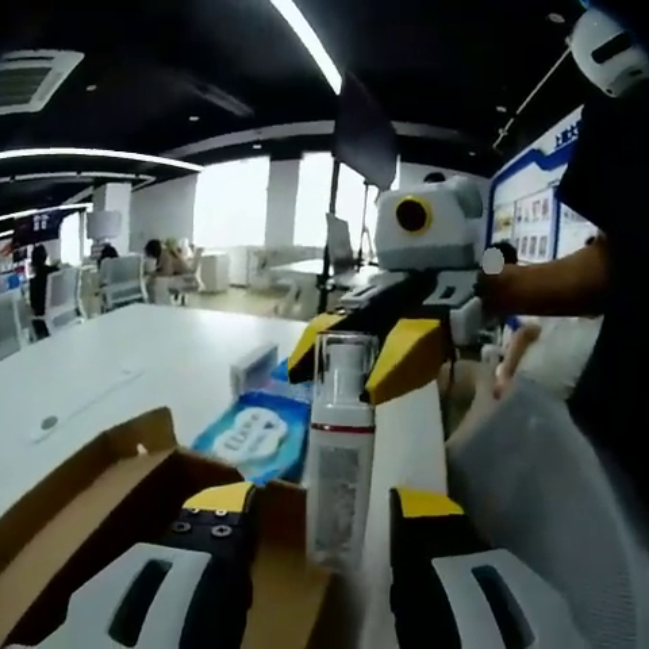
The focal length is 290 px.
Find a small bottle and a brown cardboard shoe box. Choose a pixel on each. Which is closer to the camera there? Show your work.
Small bottle: at (341, 415), depth ≈ 10.7 cm
Brown cardboard shoe box: at (115, 496), depth ≈ 16.0 cm
Compare the depths: 10.7 < 16.0
Closer to the camera: small bottle
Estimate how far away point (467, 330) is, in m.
0.136
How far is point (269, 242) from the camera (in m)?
4.523
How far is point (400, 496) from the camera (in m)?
0.092
